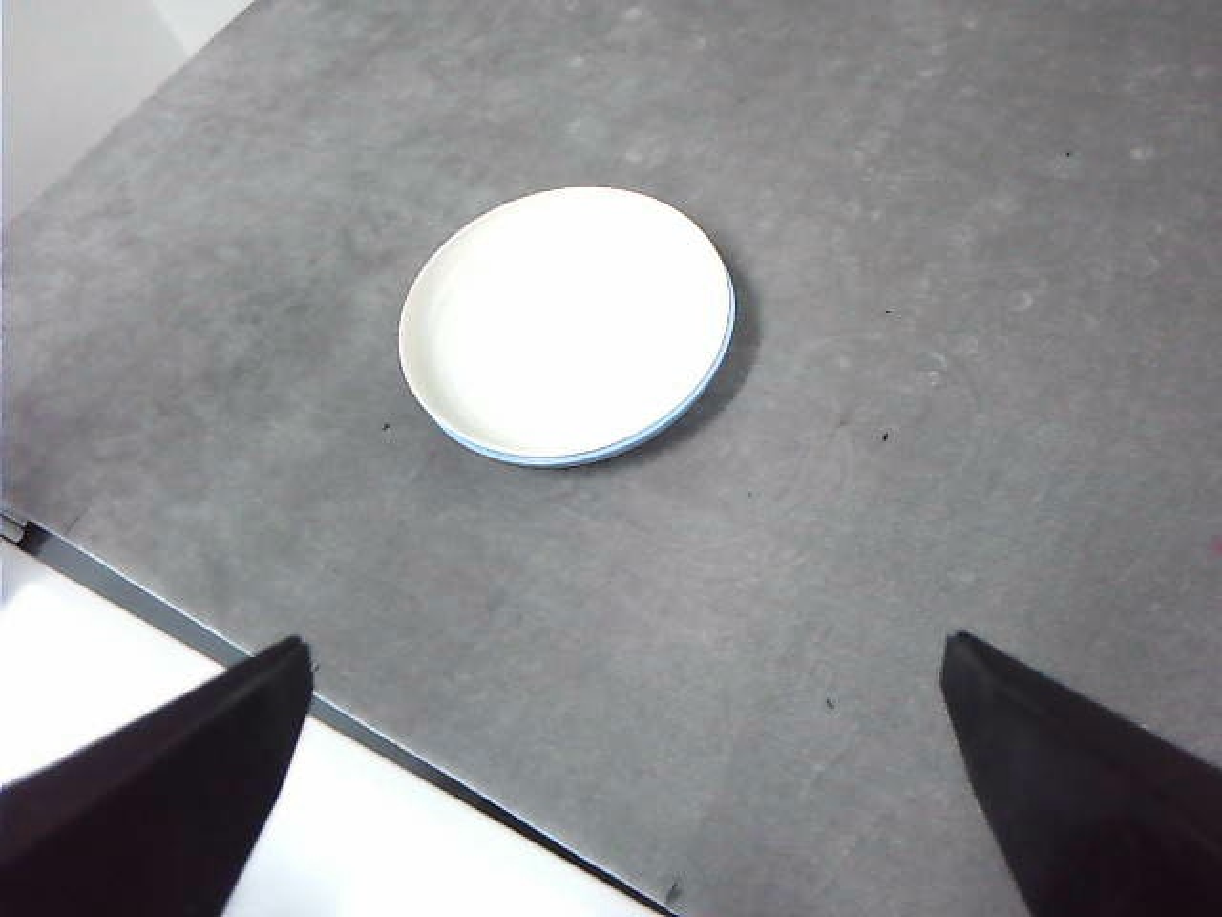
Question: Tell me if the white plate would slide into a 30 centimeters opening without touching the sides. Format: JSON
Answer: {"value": true}

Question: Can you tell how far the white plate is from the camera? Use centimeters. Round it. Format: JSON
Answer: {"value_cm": 54}

